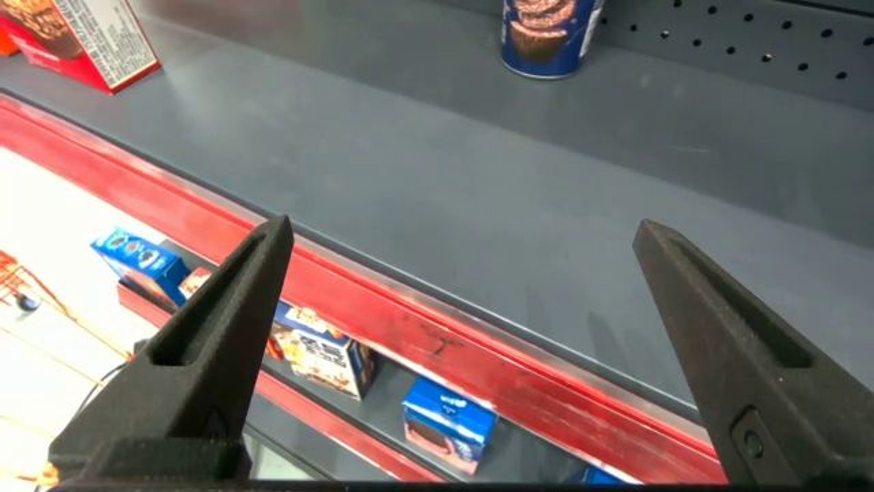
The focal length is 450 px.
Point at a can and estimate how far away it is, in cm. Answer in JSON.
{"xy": [548, 29], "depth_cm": 33.6}
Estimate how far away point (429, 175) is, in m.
0.306
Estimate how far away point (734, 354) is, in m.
0.083
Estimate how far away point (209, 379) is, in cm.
7.6
